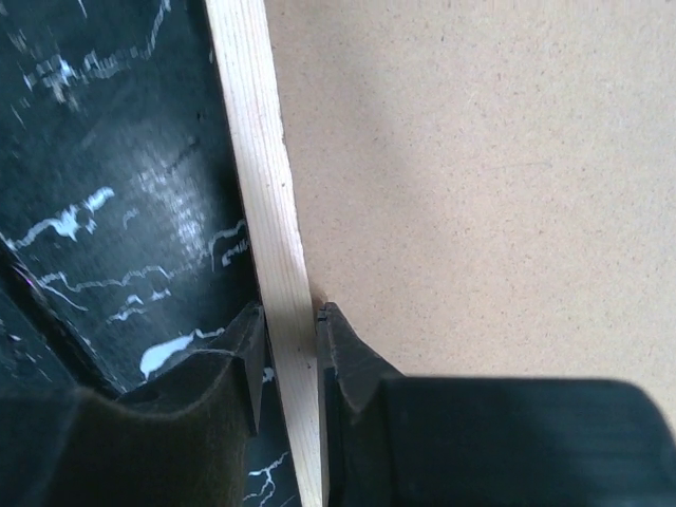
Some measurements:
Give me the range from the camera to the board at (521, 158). 18.2 cm.
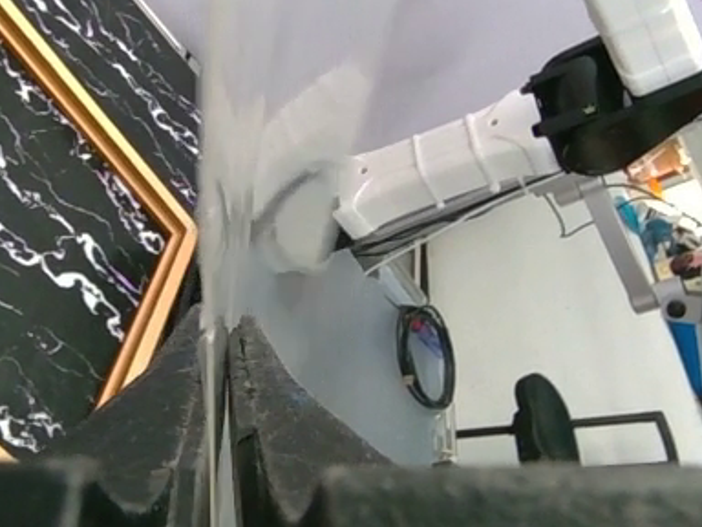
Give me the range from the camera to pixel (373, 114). 102.5 cm.
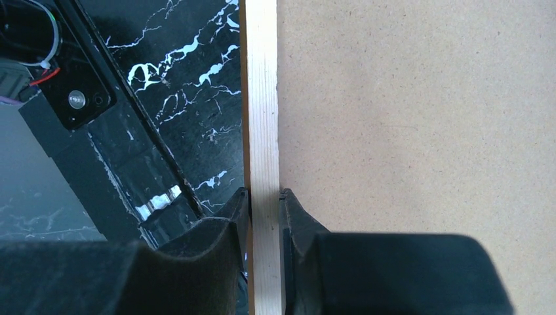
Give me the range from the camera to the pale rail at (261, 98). 14.6 cm.
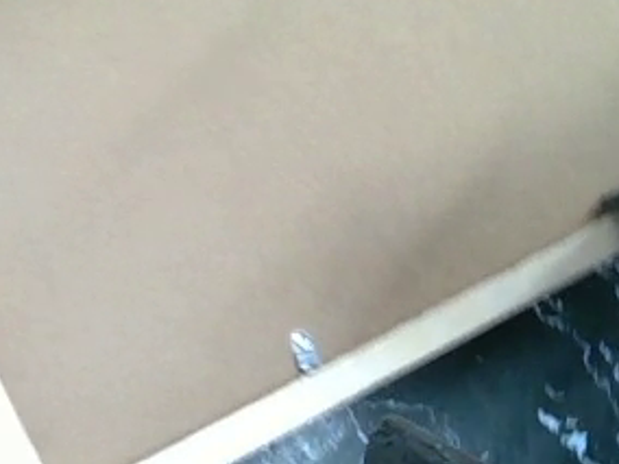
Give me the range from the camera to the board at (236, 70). 41.0 cm.
